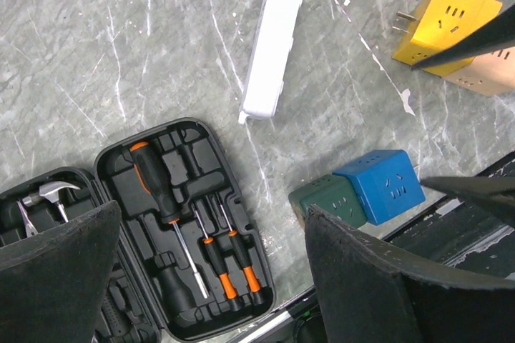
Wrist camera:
Question: Shove the yellow plug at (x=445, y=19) away from the white adapter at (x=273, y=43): does it go left or right in this picture?
(A) left (B) right
Answer: B

Question: Suppose two grippers wait at opposite side edges of the image. Which one, left or right, has the longer reach to the yellow plug?
(A) left (B) right
Answer: A

Question: A crop window is centered on the blue plug cube at (x=380, y=174). To re-center it on the white adapter, which way should it slide, left or right?
(A) left (B) right
Answer: A

Question: Reading the photo left to right like a line of English text, do you come to the blue plug cube at (x=380, y=174) before or after the photo's centre?
(A) after (B) before
Answer: A

